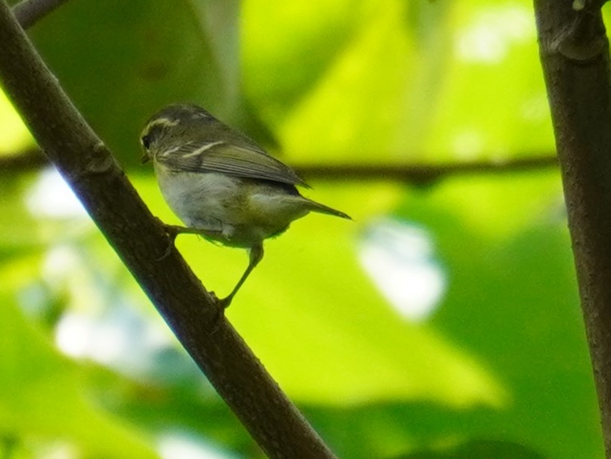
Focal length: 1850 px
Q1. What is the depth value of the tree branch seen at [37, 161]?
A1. 0.88 meters or so.

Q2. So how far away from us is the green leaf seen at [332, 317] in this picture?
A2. Depth: 0.85 meters.

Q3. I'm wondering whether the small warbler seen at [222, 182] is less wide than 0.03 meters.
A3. No.

